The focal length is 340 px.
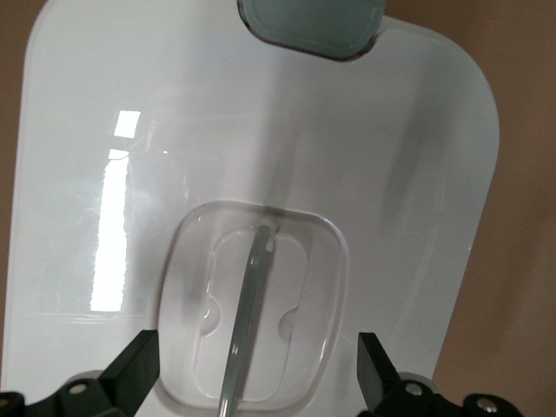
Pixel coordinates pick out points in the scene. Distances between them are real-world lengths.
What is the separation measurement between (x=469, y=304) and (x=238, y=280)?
0.30m

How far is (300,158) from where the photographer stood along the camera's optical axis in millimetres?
177

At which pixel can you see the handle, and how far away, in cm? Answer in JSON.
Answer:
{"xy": [252, 296], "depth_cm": 18.7}

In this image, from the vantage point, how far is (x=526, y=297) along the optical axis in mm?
374

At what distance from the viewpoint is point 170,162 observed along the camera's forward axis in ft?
0.55

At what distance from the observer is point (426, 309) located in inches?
8.42

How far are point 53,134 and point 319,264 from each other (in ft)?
0.49

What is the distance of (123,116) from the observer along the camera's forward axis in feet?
0.52

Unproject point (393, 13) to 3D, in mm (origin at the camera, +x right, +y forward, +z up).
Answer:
(95, 281, 168)

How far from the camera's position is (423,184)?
0.626 feet

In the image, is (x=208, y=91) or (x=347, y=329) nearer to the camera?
(x=208, y=91)

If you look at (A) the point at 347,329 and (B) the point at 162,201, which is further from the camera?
(A) the point at 347,329

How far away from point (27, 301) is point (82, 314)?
2.6 centimetres

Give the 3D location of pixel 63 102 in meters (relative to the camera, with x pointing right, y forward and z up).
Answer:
(-0.099, 0.152, 0.050)

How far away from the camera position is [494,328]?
0.38 m

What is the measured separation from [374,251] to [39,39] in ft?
0.64

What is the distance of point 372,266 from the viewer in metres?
0.20

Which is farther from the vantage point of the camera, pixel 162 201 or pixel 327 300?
pixel 327 300
